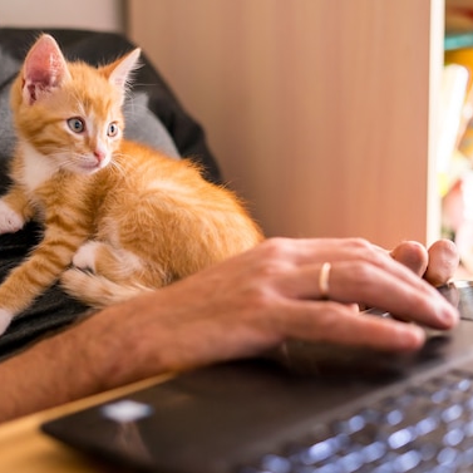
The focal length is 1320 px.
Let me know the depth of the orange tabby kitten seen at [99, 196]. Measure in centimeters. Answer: 91.1cm.
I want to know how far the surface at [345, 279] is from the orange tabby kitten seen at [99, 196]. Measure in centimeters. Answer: 23.8cm.
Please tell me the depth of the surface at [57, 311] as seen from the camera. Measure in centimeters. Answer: 89.1cm.
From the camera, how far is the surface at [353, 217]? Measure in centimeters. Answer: 110.8cm.
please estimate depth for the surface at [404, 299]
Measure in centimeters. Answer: 72.5cm.
